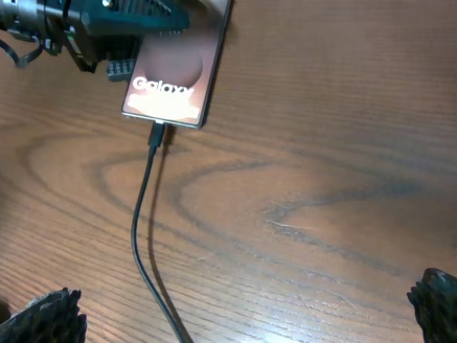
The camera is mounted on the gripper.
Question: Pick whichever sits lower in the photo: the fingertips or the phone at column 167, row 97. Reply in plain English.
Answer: In the photo, the fingertips appear lower than the phone at column 167, row 97.

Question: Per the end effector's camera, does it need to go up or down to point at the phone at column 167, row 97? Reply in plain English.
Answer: Go up to aim at the phone.

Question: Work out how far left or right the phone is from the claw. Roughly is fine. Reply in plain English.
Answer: About 67 mm to the left.

